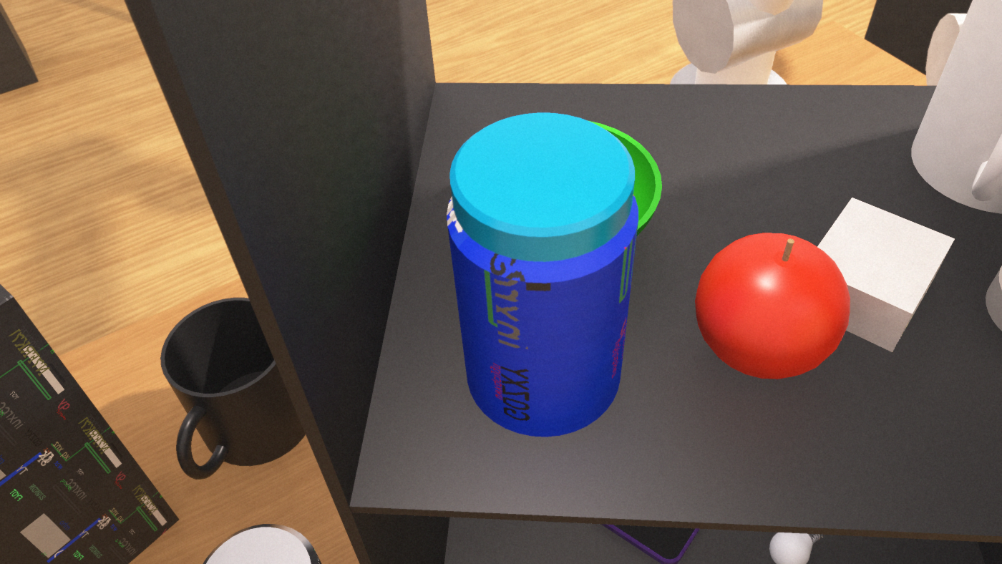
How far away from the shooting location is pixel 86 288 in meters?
1.662

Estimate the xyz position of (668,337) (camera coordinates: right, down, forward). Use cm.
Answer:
(7.4, 2.5, 37.0)

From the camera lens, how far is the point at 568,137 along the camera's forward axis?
0.277m

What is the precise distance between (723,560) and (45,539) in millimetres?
452

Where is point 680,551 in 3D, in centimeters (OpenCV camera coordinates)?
(12.5, 18.9, 58.3)

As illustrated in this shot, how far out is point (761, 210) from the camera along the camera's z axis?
1.377ft

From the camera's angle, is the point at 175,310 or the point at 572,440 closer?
the point at 572,440

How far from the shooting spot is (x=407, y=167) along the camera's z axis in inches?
16.62

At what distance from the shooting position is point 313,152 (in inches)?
10.46

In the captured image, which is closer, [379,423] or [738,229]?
[379,423]

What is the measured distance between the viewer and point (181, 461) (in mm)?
588

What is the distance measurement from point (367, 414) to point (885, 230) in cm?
24.1

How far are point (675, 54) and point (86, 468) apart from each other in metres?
1.860

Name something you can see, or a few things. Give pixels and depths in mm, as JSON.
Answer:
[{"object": "block", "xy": [883, 268], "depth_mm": 356}, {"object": "bulb", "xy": [792, 547], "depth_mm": 563}]

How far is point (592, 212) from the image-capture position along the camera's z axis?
25.3cm

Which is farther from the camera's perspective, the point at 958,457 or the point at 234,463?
the point at 234,463

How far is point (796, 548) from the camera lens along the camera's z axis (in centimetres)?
56.3

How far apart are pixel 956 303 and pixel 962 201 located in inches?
2.70
